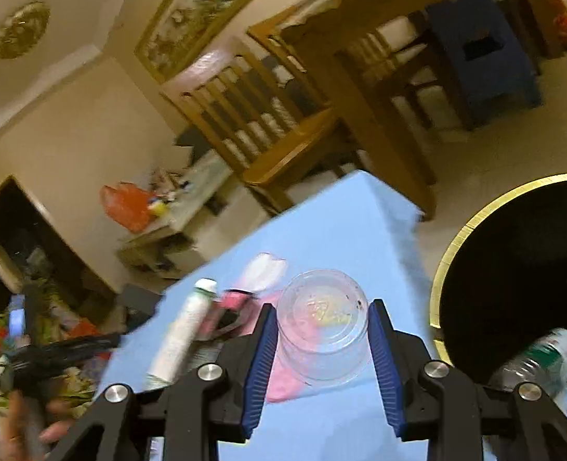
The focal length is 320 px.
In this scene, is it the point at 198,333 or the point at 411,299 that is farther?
the point at 198,333

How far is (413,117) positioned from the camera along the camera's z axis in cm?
166.5

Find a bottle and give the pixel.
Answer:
(543, 357)

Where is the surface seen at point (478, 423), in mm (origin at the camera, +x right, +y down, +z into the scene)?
(41, 42, 50)

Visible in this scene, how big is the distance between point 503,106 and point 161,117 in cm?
367.0

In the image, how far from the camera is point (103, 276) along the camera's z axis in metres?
3.055

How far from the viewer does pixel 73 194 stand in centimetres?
292.6

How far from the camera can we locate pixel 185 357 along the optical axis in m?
0.338

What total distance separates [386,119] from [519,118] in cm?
68.6

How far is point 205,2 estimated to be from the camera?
7.325 feet

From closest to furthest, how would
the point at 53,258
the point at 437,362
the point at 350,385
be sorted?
the point at 437,362, the point at 350,385, the point at 53,258

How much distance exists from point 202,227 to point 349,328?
1.508 meters

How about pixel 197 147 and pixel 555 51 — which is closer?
pixel 555 51

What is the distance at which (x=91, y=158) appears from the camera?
309.0cm

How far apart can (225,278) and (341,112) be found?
1.912 ft

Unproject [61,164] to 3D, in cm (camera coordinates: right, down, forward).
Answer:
(-247.4, -70.3, 285.6)

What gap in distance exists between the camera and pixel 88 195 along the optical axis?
3.043 metres

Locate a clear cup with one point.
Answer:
[323, 334]

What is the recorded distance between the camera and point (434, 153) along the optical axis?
1283 millimetres
